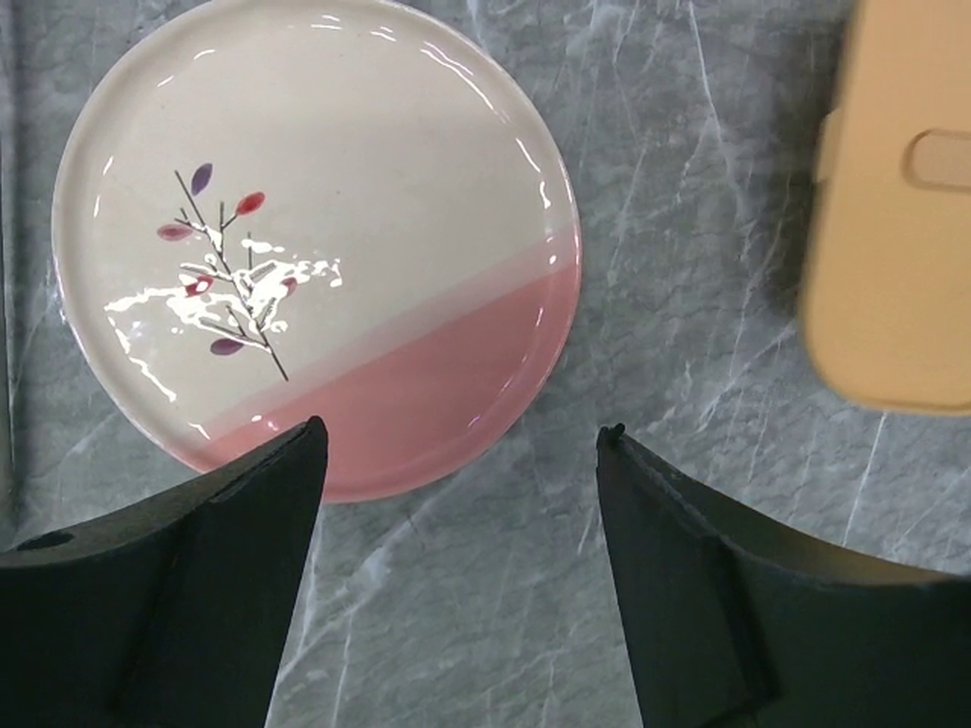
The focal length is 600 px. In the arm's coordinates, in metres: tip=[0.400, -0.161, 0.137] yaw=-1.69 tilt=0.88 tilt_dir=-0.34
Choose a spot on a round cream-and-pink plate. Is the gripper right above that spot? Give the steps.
Round cream-and-pink plate: pixel (314, 211)
Spot straight below the gripper: (404, 398)
Offset right in the picture ~ -0.038 m
Offset up in the picture ~ 0.079 m
Picture right, in the arm's axes = (cos(yaw), sin(yaw)) = (cos(-1.69), sin(-1.69)) = (-0.119, -0.993)
Picture up, in the arm's axes = (-sin(yaw), cos(yaw)) = (0.993, -0.119)
Move = offset right * picture right + offset up * picture up = -0.038 * (-0.119, -0.993) + 0.079 * (0.993, -0.119) = (0.083, 0.028) m
Target = tip + move = (0.400, -0.161) + (0.083, 0.028) = (0.483, -0.133) m
Distance to move = sqrt(0.083**2 + 0.028**2) = 0.088 m
Lined up (within 0.02 m)? 0.088 >= 0.02, so no
